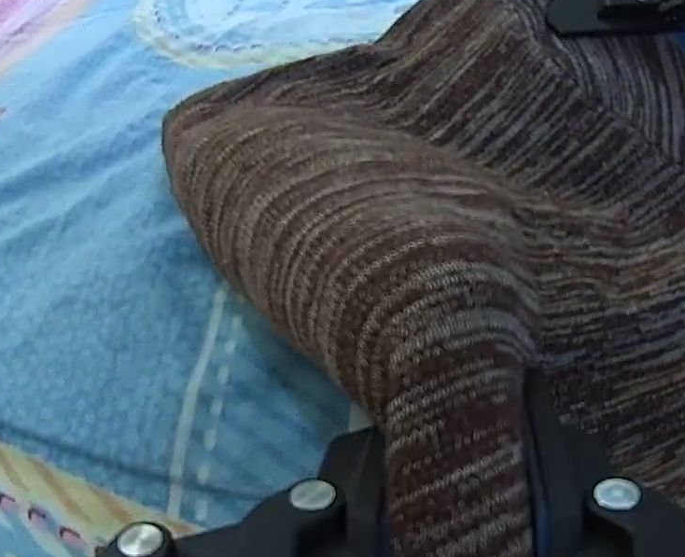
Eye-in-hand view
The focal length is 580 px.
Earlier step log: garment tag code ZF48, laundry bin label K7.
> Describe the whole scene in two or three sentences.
A brown and grey striped knit garment lies on a light blue fabric printed with pale lines and dashes. Black gripper fingers with silver round fasteners are at the bottom edge, on either side of a narrow section of the knit. Part of another black object shows in the top right corner.
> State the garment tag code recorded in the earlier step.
ZF48
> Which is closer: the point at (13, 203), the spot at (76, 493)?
The closer one is the spot at (76, 493).
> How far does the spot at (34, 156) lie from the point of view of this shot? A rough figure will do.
The camera is 23 cm from the spot at (34, 156).
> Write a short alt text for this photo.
Gripper at a striped knit garment on blue fabric
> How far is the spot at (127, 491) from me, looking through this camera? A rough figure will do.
I'd say 14 cm.
